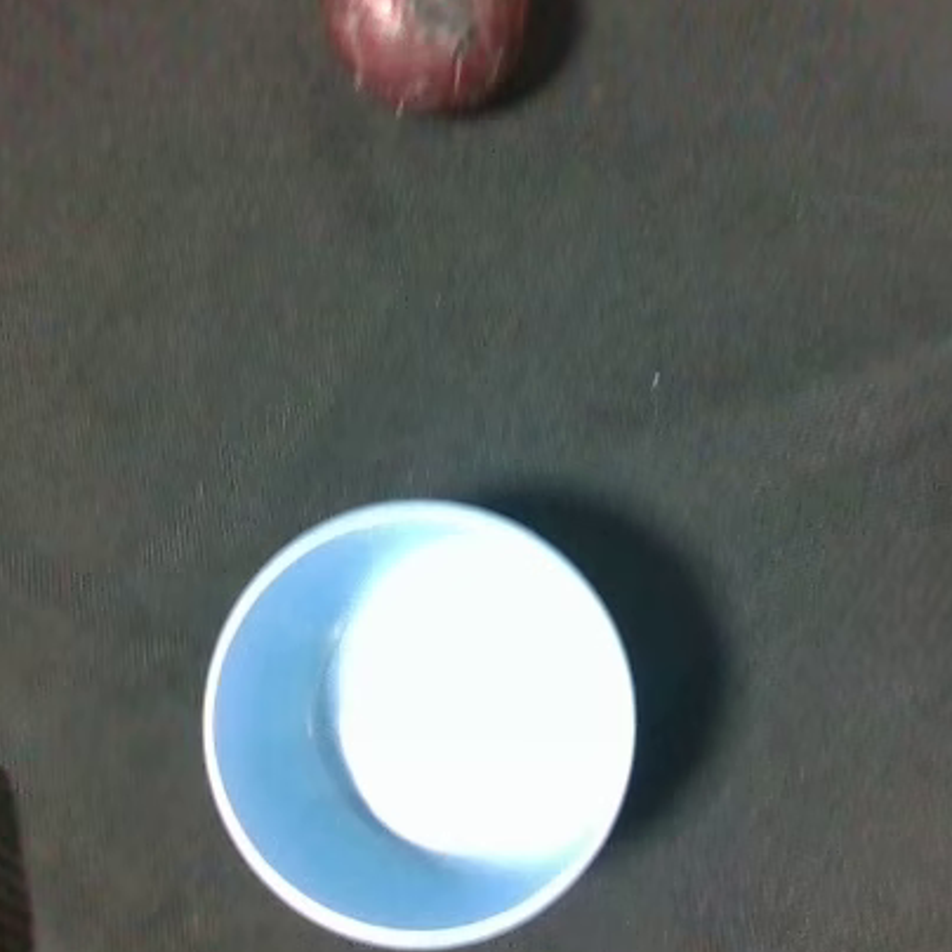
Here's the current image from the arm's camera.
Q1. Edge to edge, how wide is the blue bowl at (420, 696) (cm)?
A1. I'd say 11.4 cm.

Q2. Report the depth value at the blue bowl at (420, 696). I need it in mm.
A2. 424 mm from the camera.

